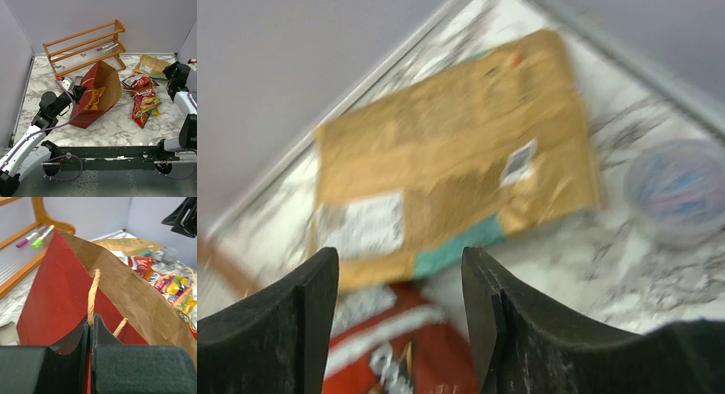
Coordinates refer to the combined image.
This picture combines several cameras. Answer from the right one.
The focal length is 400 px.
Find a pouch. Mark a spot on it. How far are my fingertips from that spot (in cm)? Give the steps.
Where the fingertips would meet: at (400, 254), depth ≈ 14.9 cm
Pouch: at (446, 174), depth ≈ 34.8 cm
Forward = object depth - fingertip depth = 34.8 - 14.9 = 19.9 cm
Right of the fingertips ≈ 3.1 cm
Down from the fingertips ≈ -4.6 cm
Total distance = √(forward² + right² + down²) = √(19.9² + 3.1² + (-4.6)²) = 20.7 cm
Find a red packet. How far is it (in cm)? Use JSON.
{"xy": [396, 384], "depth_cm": 23.5}
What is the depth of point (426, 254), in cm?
32.0
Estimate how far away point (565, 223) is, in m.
0.31
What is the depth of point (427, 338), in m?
0.26
